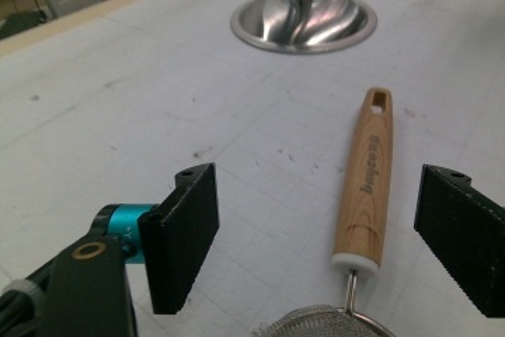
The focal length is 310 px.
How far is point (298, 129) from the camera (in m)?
0.207
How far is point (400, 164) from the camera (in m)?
0.184
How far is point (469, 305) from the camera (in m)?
0.131
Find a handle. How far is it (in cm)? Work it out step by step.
Location: (365, 194)
Opposite edges: (345, 178), (388, 184)
Apparent size = √((388 - 345)² + (184 - 178)²) = 43 px
Physical size ≈ 2.2 cm
Distance = focal length · physical size / apparent size = 310 · 2.2 / 43 = 15.9 cm
